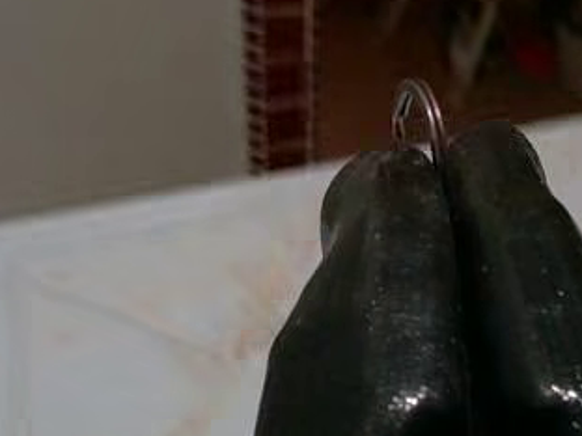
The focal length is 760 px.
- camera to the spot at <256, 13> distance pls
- 28.2 in.
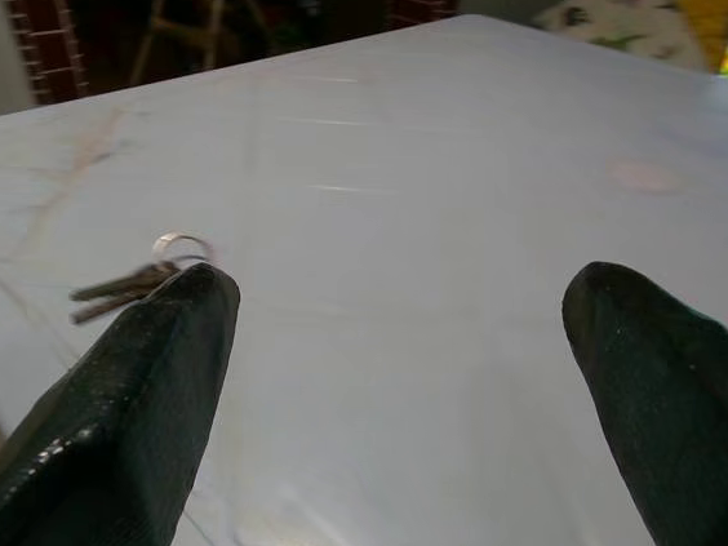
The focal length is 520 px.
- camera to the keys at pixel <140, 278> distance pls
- 9.5 in.
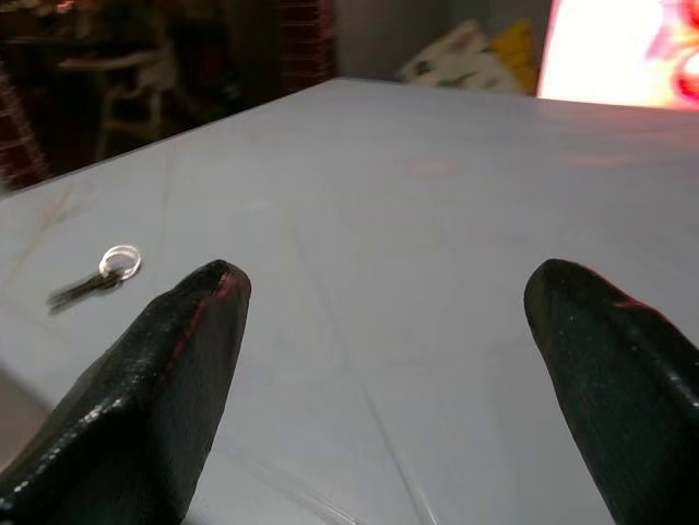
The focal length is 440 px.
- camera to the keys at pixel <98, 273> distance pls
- 12.6 in.
